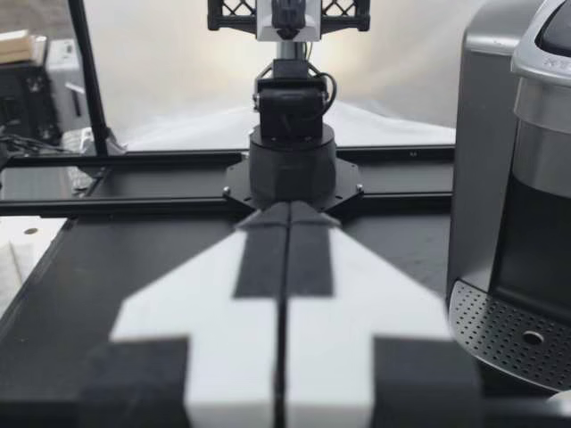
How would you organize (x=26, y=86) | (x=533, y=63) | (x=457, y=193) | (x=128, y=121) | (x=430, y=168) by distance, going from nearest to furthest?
(x=533, y=63) → (x=457, y=193) → (x=430, y=168) → (x=128, y=121) → (x=26, y=86)

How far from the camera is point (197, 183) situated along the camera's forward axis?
894 mm

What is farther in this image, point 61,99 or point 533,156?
point 61,99

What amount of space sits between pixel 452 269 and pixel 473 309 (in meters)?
0.059

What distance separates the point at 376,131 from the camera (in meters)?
1.067

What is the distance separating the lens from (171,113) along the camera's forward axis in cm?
109.1

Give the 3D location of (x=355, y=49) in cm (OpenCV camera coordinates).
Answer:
(13.9, -33.0, 108.5)

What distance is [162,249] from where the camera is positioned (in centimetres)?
73.1

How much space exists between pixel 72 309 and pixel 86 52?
0.492 meters

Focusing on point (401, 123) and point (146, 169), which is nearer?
point (146, 169)

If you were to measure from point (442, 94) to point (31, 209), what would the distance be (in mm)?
742

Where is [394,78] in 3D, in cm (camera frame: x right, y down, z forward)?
(21.3, -27.6, 108.5)

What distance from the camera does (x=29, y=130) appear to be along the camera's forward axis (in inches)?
110.12

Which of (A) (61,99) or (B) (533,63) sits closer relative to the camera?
(B) (533,63)

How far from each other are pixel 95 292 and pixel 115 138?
0.464m

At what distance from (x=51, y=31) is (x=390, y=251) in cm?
272.8

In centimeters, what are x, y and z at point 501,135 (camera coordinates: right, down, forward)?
(19.2, -7.6, 49.9)

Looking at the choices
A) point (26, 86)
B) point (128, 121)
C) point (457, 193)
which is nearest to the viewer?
point (457, 193)

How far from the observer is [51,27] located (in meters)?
2.876

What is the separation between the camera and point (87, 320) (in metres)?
0.614

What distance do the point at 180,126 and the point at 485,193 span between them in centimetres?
69.7

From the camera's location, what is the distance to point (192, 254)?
71.6cm

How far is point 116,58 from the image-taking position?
1018 mm
